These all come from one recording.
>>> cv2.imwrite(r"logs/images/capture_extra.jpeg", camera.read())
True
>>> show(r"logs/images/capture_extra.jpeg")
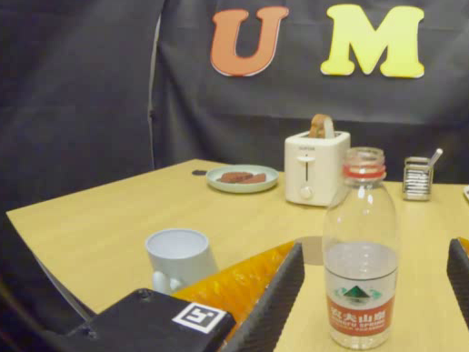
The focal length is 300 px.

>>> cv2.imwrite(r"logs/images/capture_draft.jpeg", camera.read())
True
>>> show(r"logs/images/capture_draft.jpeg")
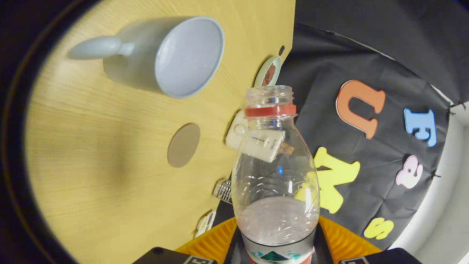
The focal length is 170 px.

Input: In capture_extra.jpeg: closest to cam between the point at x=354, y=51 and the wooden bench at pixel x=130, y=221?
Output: The wooden bench at pixel x=130, y=221
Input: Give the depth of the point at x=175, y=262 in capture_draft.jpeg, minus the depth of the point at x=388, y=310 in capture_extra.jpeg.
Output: -157 mm
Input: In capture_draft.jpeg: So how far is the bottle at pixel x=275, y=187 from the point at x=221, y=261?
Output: 63 mm
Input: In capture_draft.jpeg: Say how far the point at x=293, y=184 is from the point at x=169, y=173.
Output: 338 mm
